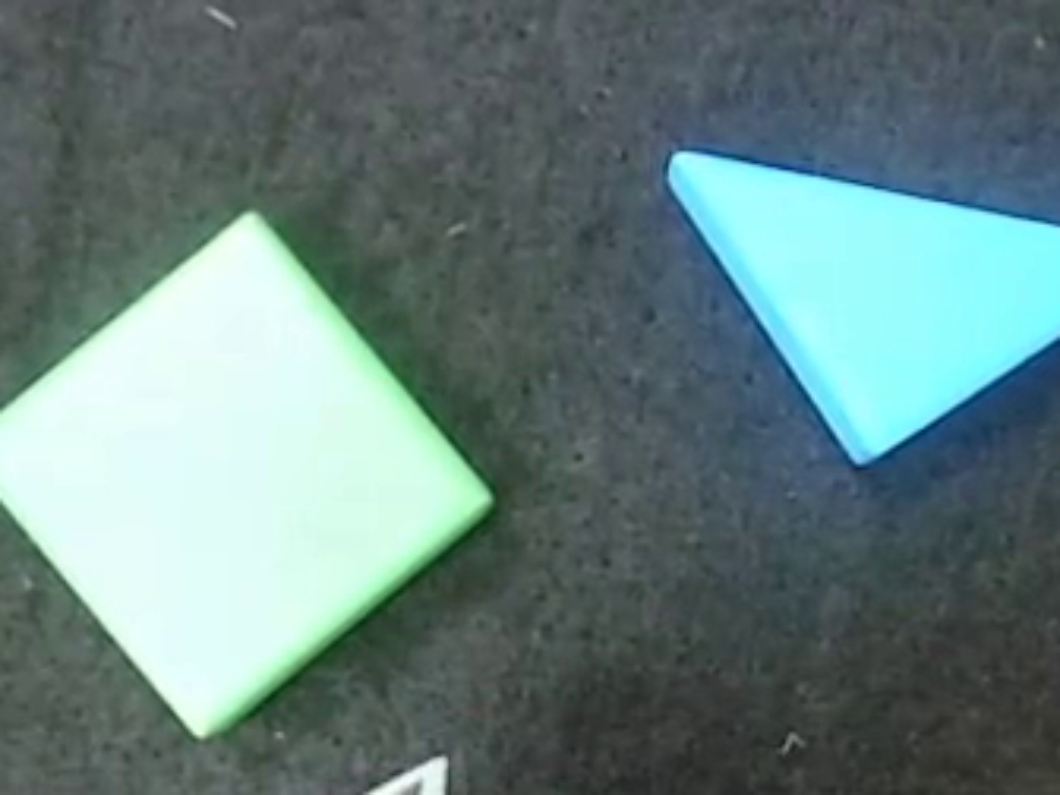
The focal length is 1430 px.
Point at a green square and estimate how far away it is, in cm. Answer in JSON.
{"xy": [228, 468], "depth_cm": 13.1}
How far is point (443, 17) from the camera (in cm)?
14.2
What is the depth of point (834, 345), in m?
0.13
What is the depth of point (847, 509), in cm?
14.2
